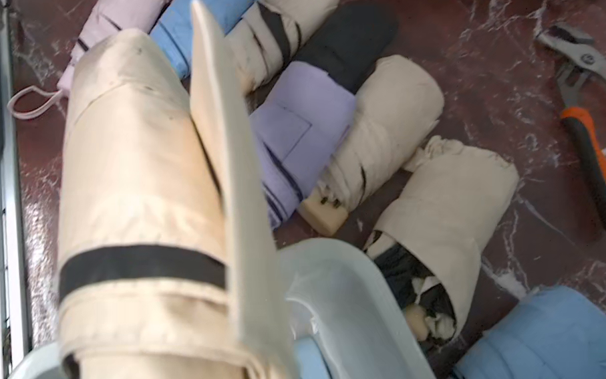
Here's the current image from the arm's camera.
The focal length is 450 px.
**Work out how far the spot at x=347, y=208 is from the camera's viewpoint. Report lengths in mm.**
Its depth is about 411 millimeters.

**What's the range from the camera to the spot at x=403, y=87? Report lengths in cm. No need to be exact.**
Roughly 43 centimeters.

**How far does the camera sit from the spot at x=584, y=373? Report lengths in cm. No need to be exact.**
It's roughly 40 centimeters from the lens.

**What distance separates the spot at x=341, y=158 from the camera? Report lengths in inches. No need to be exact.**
Maybe 16 inches.

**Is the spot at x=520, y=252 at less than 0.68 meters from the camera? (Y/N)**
Y

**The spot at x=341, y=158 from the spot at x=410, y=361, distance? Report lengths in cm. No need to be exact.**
~18 centimeters

